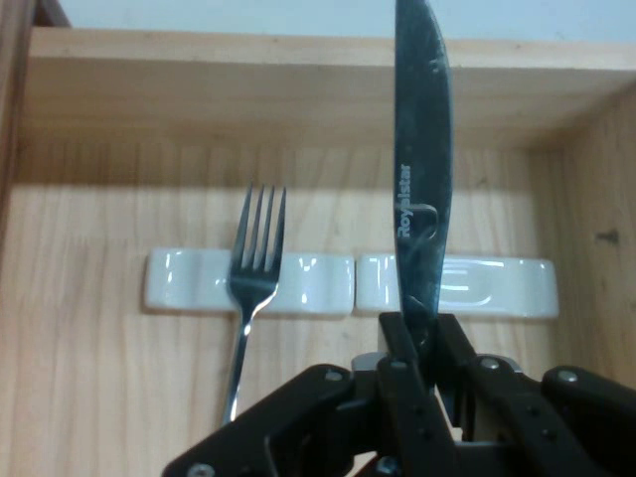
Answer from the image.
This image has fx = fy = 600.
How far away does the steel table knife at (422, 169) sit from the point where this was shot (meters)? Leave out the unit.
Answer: 0.170
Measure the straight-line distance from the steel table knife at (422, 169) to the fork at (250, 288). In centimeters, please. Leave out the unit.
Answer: 18.1
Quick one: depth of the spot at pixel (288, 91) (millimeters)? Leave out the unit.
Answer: 316
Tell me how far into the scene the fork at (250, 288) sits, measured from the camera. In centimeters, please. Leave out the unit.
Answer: 33.1
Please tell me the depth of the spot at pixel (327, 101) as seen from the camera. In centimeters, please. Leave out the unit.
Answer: 32.4
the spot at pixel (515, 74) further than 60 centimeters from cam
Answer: no
